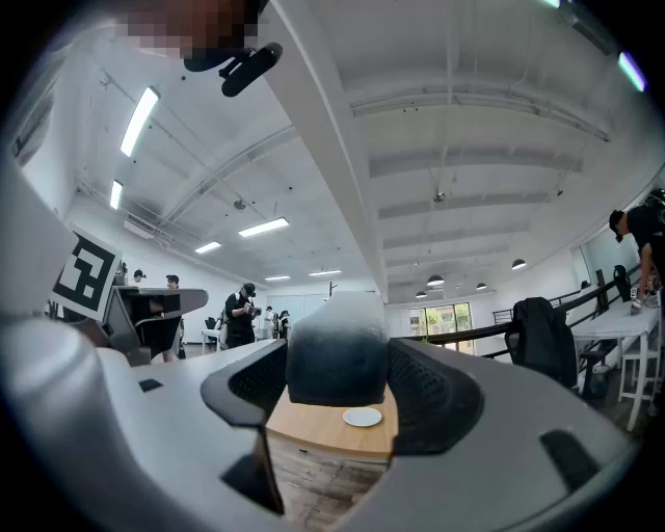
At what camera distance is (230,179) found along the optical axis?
257.4 centimetres

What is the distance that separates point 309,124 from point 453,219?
4762 millimetres

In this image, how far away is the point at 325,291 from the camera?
684.3cm

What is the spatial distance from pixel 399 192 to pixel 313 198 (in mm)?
1957

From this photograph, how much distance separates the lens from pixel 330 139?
0.829m

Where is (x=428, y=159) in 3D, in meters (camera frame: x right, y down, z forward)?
(1.666, -1.883, 2.263)

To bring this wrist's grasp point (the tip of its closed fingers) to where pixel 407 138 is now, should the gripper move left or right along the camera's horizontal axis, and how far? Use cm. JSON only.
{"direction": "right", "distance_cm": 115.4}

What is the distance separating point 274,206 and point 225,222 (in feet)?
5.965

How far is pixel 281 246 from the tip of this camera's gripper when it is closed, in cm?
578.3

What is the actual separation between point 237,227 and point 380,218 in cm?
412.7

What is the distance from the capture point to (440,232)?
4.481m

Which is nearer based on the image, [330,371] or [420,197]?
[330,371]

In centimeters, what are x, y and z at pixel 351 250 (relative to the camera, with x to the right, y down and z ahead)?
(60.9, -51.1, 587.1)

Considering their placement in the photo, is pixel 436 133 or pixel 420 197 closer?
pixel 436 133

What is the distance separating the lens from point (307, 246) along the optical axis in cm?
558.2

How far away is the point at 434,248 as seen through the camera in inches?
205.41

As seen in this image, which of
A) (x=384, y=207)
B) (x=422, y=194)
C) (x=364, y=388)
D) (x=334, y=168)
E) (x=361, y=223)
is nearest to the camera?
(x=364, y=388)

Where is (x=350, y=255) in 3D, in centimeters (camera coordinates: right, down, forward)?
(60.0, -37.2, 618.3)

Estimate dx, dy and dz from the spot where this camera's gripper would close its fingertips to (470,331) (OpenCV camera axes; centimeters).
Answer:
(107.6, 48.4, 85.8)

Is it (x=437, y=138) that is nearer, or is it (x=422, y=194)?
(x=437, y=138)

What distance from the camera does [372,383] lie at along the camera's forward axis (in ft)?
0.296

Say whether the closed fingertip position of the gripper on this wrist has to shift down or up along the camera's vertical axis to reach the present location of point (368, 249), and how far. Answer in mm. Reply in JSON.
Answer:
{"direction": "up", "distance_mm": 267}

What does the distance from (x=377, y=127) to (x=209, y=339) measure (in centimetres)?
703.8

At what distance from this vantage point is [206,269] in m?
4.972

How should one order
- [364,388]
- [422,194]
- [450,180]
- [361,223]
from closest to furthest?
1. [364,388]
2. [361,223]
3. [450,180]
4. [422,194]

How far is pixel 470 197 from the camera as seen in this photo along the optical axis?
3041mm

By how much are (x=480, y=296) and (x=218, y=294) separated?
11.342m
